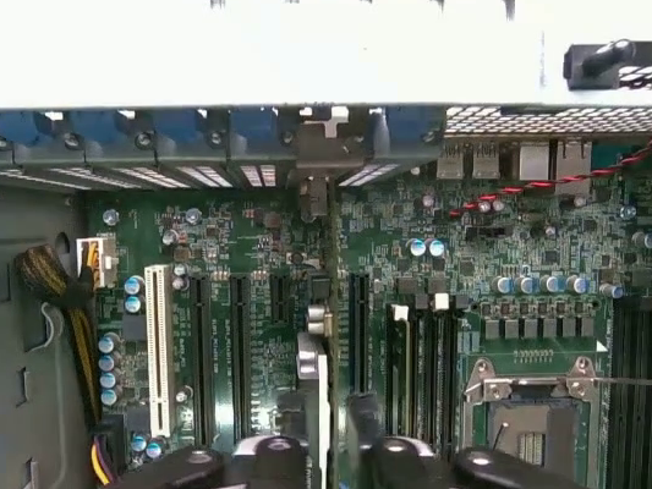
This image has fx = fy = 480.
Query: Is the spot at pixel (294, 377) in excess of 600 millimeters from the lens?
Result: No
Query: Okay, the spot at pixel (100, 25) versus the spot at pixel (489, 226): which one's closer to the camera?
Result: The spot at pixel (100, 25)
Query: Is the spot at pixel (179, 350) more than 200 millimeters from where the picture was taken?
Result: Yes
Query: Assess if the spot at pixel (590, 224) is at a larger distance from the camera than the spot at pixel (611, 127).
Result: Yes
